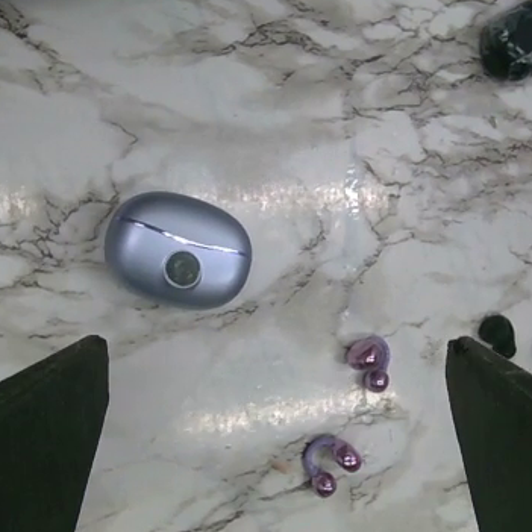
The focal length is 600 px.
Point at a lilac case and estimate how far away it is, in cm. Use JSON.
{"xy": [178, 247], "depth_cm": 24.7}
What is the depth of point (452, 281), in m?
0.34
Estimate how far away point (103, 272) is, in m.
0.26
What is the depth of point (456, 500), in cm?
34.3
